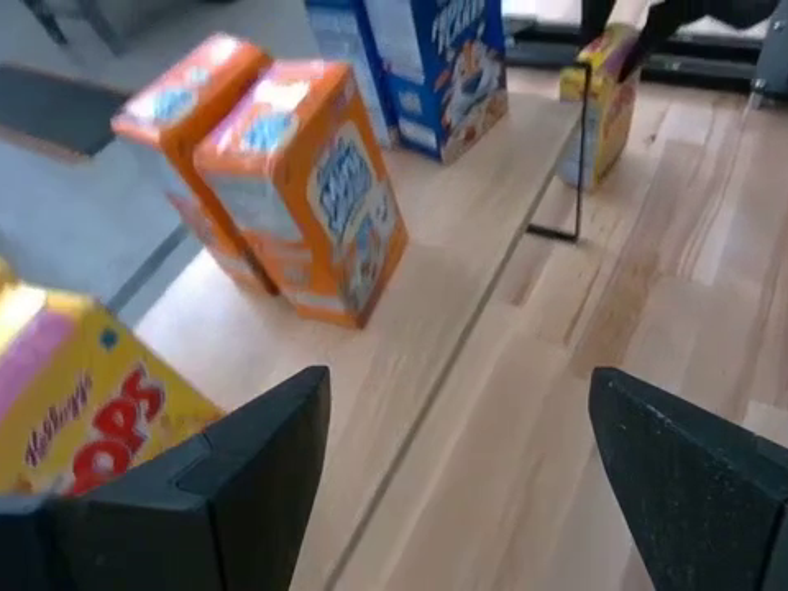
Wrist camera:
(1) You're trying to reach the yellow box located at <56, 404>. Move left or right?
Solution: Left.
(2) Is the separation between the orange box located at <164, 120> and the tool tip below 3.8 inches? Reply YES or NO.
Solution: NO.
(3) You're looking through the wrist camera. How would you move to aim straight at the blue box located at <340, 25>? (Unit: inches) A rough figure will do.
Solution: Left: 2 inches / up: 4 inches.
